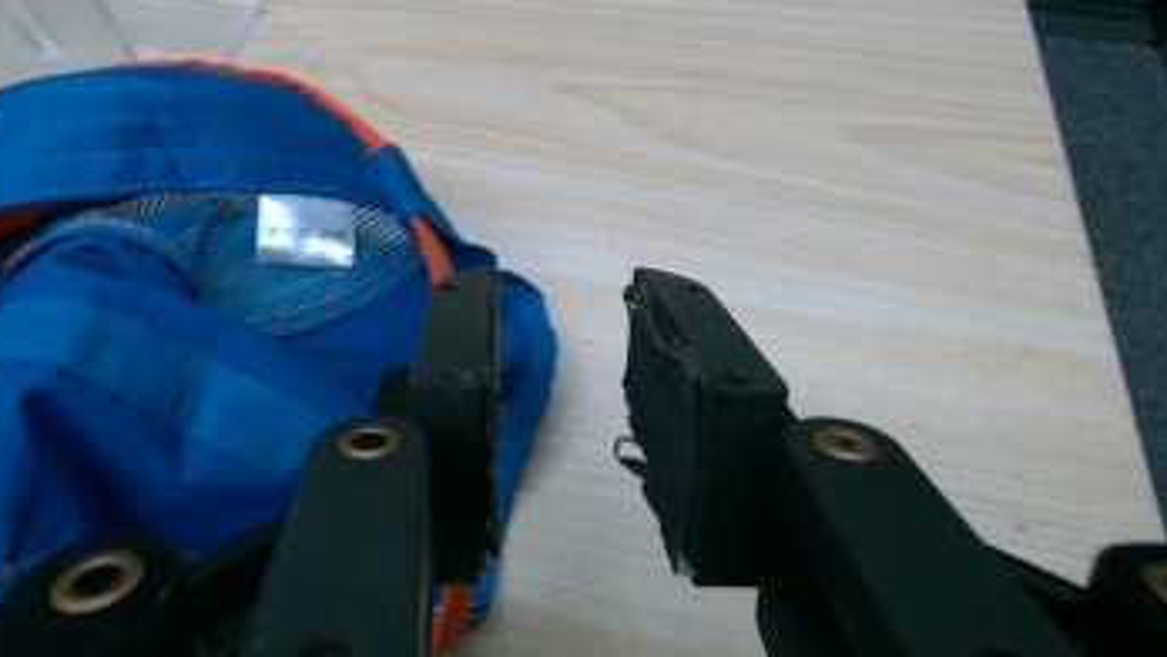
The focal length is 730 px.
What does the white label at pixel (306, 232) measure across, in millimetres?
approximately 25 millimetres
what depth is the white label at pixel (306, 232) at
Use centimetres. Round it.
approximately 19 centimetres
